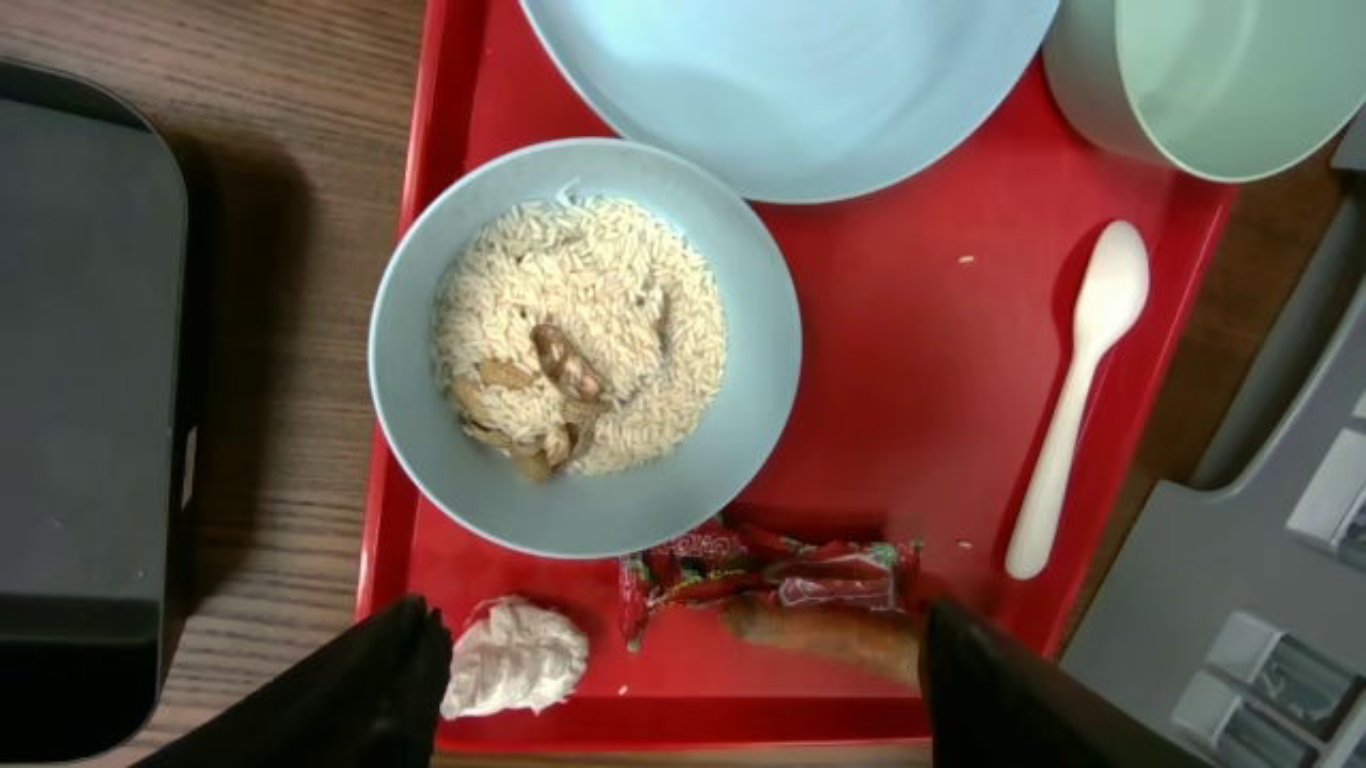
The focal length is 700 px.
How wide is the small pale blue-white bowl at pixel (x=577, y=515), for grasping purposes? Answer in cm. about 11.8cm
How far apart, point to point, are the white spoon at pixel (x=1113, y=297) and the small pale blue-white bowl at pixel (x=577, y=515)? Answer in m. about 0.229m
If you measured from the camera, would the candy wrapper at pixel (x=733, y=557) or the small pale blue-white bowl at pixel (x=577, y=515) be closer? the small pale blue-white bowl
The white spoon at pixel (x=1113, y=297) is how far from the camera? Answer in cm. about 27.8cm
